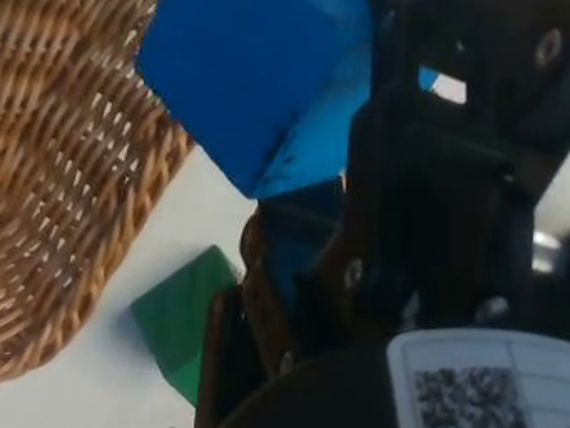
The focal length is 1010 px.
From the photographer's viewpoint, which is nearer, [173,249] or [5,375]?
[5,375]

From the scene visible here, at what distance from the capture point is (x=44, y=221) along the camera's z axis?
380 millimetres

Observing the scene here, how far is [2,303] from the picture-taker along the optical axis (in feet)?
1.258

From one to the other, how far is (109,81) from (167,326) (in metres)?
0.139

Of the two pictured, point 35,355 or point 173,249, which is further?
point 173,249

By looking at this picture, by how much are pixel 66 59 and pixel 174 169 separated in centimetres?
5.7

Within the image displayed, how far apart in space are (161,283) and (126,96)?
0.138m

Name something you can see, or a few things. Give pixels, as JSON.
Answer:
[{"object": "blue cube", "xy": [248, 34]}]

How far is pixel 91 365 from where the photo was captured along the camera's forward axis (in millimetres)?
484

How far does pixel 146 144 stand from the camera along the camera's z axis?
34.7cm

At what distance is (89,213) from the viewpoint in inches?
14.34

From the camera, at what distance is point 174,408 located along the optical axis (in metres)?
0.528

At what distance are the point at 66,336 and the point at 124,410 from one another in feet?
0.464

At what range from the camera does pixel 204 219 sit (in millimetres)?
456

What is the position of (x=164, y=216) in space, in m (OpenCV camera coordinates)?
(-0.053, 0.001, 0.445)

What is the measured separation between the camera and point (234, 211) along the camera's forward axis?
46.0 cm

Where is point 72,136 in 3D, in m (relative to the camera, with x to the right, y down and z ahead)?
(-0.077, -0.028, 0.366)

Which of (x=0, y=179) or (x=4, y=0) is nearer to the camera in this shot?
(x=4, y=0)
